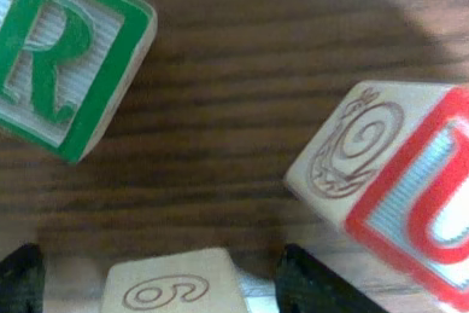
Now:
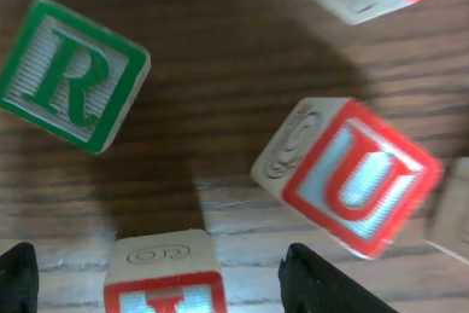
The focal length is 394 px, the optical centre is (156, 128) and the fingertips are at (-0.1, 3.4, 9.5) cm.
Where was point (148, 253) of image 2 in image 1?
[151, 290]
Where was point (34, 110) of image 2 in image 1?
out of view
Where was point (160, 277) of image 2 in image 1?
out of view
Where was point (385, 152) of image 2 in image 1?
out of view
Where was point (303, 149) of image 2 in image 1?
[375, 157]
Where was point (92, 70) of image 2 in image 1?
[68, 35]
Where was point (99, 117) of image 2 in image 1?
[79, 107]
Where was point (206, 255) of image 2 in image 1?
[231, 296]
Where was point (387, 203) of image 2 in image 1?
out of view
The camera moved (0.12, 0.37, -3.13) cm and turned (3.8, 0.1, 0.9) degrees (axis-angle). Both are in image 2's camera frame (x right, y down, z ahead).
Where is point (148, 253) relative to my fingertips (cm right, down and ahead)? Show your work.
Match in image 1: (151, 290)
Lens distortion: small
Without the rotation = (151, 290) rotated by (-3.8, -0.1, -0.9) degrees = (153, 322)
Shift in y = 322 - 253 = 69 px
Pixels from centre = 322 - 128 = 194 px
Depth = (focal length * move down - pixels from centre * move ahead) / shift = (394 * 0.37 - 194 * (-3.13)) / 69 = (145.78 - (-607.22)) / 69 = 753 / 69 = 10.9 cm
Right of the camera = (x - centre x) * depth / focal length = (148 - 156) * 10.9 / 394 = -0.2 cm
Down from the camera = (y - centre y) * depth / focal length = (253 - 128) * 10.9 / 394 = 3.5 cm
Offset = (right, down, depth) - fingertips = (-0.2, 3.5, 10.9) - (-0.1, 3.4, 9.5) = (-0.1, 0.1, 1.4) cm
Between the fingers? maybe
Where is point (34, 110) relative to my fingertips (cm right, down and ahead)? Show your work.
Match in image 1: out of view, so can't triangulate
Estimated depth ≈ 9.4 cm
Right of the camera = (x - centre x) * depth / focal length = (34 - 156) * 9.4 / 394 = -2.9 cm
Down from the camera = (y - centre y) * depth / focal length = (110 - 128) * 9.4 / 394 = -0.4 cm
Offset = (right, down, depth) - fingertips = (-2.9, -0.4, 9.4) - (-0.1, 3.4, 9.5) = (-2.8, -3.8, -0.1) cm
Between the fingers? no
